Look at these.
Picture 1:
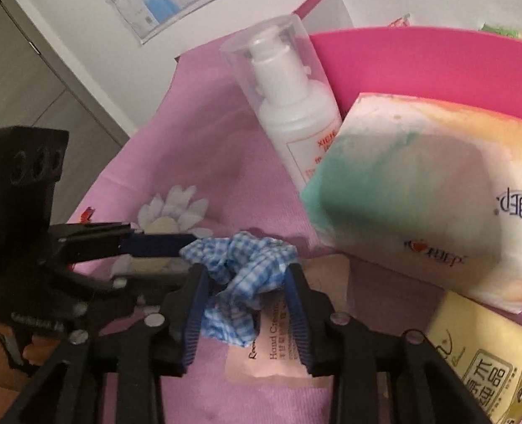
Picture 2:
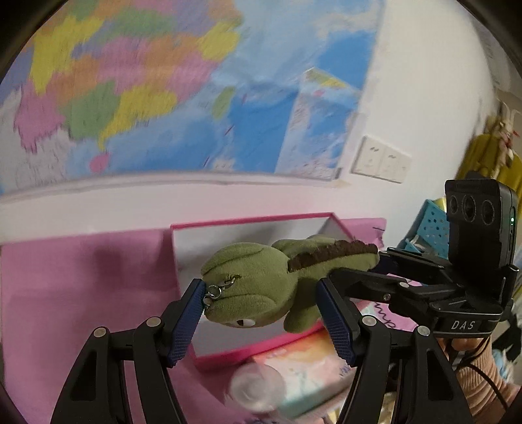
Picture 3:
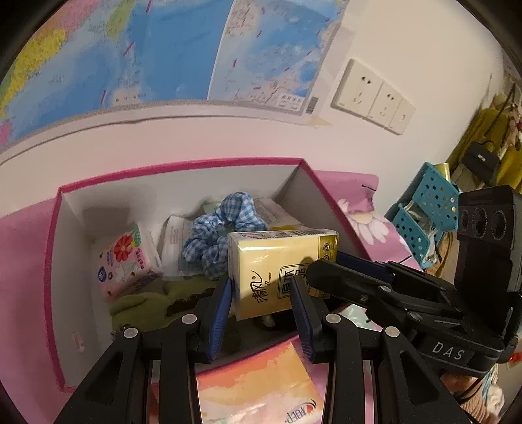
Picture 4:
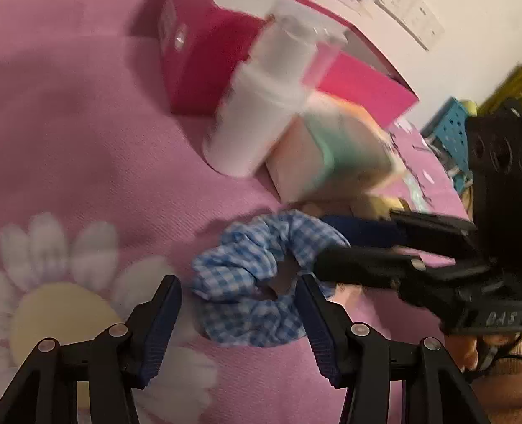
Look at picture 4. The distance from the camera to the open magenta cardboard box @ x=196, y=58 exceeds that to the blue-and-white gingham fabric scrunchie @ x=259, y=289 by 21 mm.
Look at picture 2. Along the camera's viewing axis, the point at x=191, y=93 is 199 mm out.
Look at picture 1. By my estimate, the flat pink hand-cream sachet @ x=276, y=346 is 117 mm from the camera.
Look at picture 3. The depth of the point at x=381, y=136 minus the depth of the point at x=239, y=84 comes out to 156 mm.
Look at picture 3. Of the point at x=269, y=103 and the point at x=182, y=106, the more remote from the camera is the point at x=269, y=103.
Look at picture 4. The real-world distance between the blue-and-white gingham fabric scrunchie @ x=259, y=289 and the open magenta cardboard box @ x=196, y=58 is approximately 146 mm.
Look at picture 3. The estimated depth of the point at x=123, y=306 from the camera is 122 mm.
